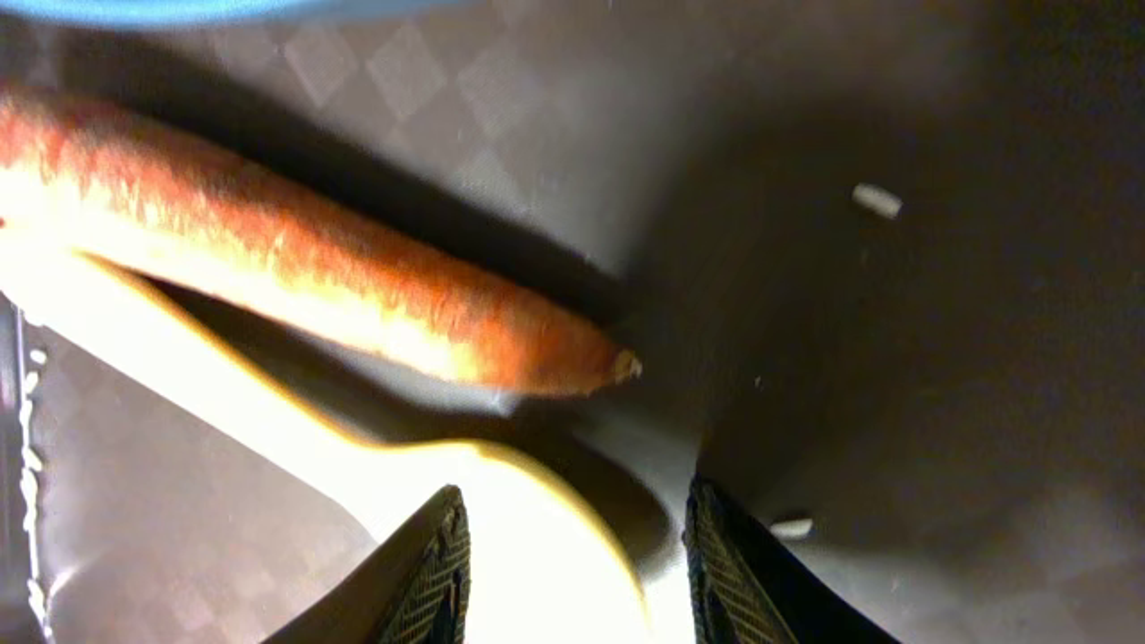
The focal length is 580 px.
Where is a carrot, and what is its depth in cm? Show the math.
Pixel: (120, 188)
Edge pixels: (289, 322), (329, 200)
Size in pixels = √((329 - 289)² + (322 - 200)²) = 128 px
Actual size ≈ 2.2 cm
Depth = focal length × actual size / size in pixels = 580 × 2.2 / 128 = 10.0 cm
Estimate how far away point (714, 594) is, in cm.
8.0
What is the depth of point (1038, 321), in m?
0.07
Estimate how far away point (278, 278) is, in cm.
9.6
